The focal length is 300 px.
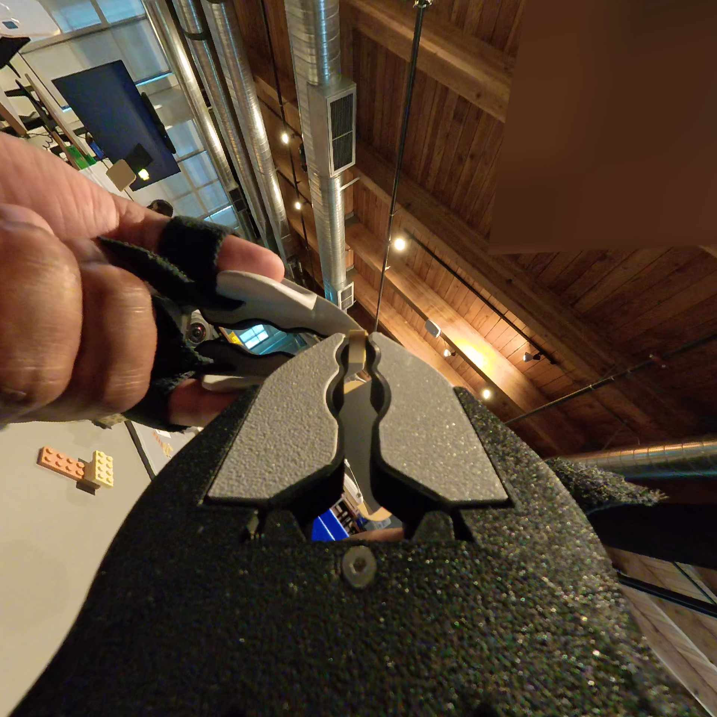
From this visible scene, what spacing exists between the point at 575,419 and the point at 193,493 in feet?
14.44

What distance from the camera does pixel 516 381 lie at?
376.6cm

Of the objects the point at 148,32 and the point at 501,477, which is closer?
the point at 501,477

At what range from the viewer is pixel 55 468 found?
0.22m

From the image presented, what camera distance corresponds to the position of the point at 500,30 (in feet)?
6.48

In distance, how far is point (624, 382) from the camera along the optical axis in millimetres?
2481

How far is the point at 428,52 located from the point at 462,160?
87.5cm

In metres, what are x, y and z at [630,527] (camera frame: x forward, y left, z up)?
(2.517, -2.280, -1.417)

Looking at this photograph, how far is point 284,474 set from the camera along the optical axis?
0.224ft

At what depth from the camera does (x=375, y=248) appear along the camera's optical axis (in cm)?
458.1

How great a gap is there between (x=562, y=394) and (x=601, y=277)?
1594mm

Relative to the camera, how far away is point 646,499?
0.234 ft

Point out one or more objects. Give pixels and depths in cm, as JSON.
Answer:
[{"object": "grey table", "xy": [46, 582], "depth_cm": 16.6}, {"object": "orange brick", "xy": [62, 463], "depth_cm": 22.2}, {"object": "pale yellow brick", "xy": [102, 468], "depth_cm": 24.1}]

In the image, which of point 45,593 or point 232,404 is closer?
point 232,404

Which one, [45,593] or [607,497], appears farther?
[45,593]

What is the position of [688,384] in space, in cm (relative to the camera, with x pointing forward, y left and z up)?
(234.5, -256.9, -20.5)

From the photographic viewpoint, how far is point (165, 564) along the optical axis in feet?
0.17

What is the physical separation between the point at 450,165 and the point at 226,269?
134.42 inches
